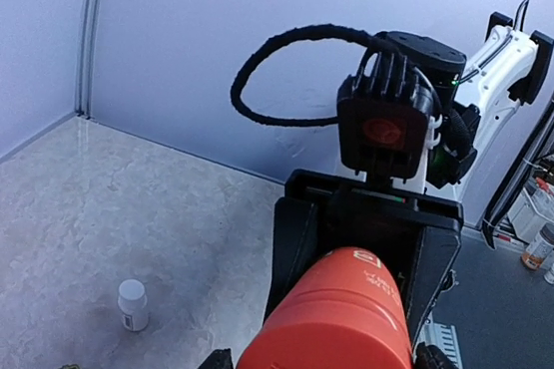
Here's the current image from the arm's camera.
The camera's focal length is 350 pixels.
Query: Should the small white bottle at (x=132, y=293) be slid right or left to be centred horizontally, assuming the camera doesn't move?
Options: right | left
Result: right
Query: Moving the gripper 9 cm ahead, are its fingertips left short of the small white bottle?
Options: No | Yes
Result: Yes
